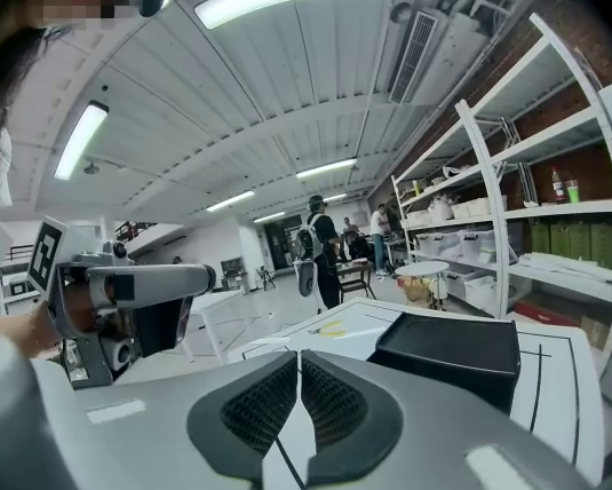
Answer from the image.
> Does the spot at 439,141 fall at a range of less than 0.6 meters from the camera? Answer yes or no.
no
> distance the spot at 359,108 and the spot at 259,215
Answer in m. Number only.
4.07
> How much distance separates the camera from the spot at 152,290, in m? Number only.
0.10
> Please tell me the depth of the spot at 359,108 as seen from the camera. Answer in m. Number only.
2.02
> The spot at 259,215 farther than the spot at 357,270 by, in m? Number only.
2.95
> At what distance from the camera does the spot at 257,196 appear, in m? Number only.
4.77
